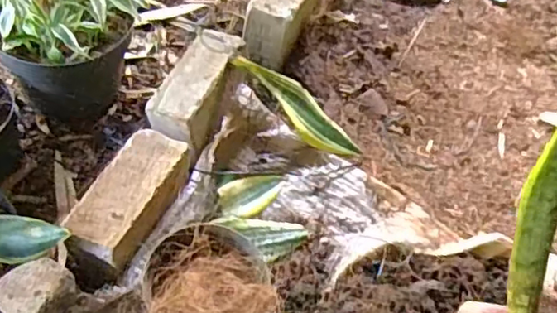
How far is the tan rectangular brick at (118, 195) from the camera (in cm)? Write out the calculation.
Edges: (162, 134), (72, 259)
Physical size ≈ 20.0 cm
Apparent size = √((162 − 72)² + (259 − 134)²) = 154 px
Focal length ≈ 600 px
Distance from the camera = focal length × physical size / apparent size = 600 × 20.0 / 154 = 77.9 cm
